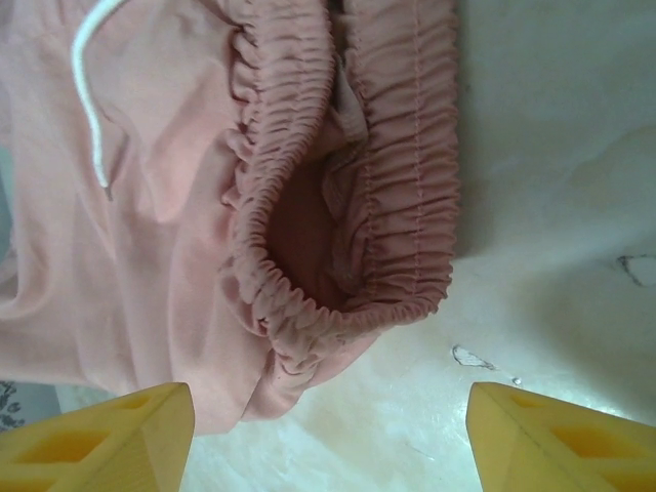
In this image, which is closer: the surface at (527, 400) or the gathered waistband at pixel (264, 220)? -> The surface at (527, 400)
In this image, which is closer: the surface at (580, 428) or the surface at (292, 142)? -> The surface at (580, 428)
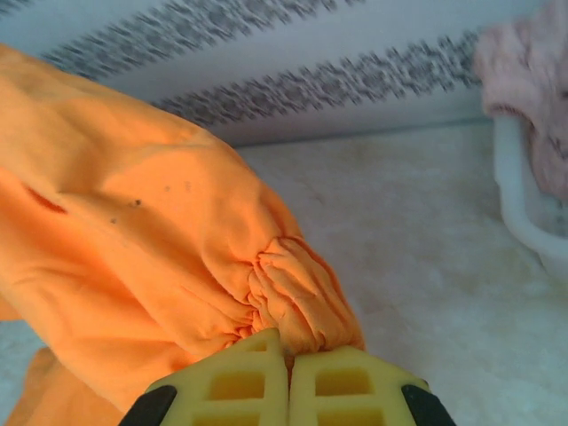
In this image, which is closer: the surface at (27, 27) or the white basket at pixel (519, 209)? -> The white basket at pixel (519, 209)
In this image, which is closer: the surface at (564, 201) or the surface at (340, 22)? -> The surface at (564, 201)
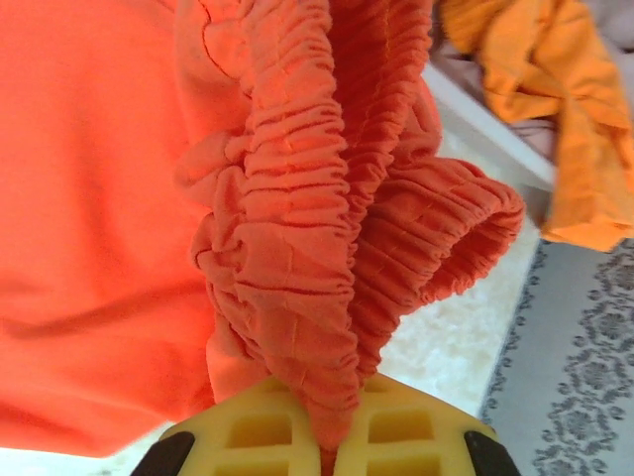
In this image, which is closer: the surface at (4, 244) or the surface at (582, 317)? -> The surface at (4, 244)
In this image, which is closer: the surface at (334, 411) or the surface at (140, 43)? -> The surface at (334, 411)
